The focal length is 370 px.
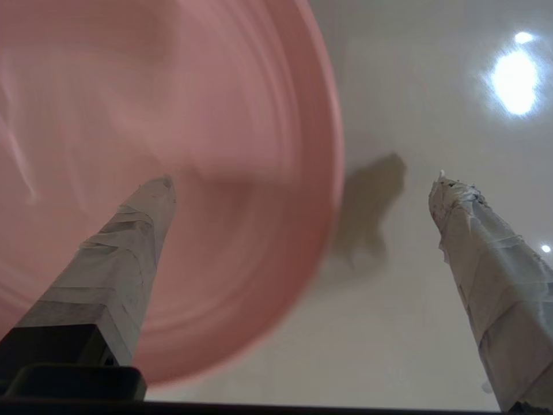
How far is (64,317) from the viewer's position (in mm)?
73

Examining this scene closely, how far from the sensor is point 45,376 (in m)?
0.059

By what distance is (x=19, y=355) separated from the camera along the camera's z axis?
2.57 inches

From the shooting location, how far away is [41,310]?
7.5 cm
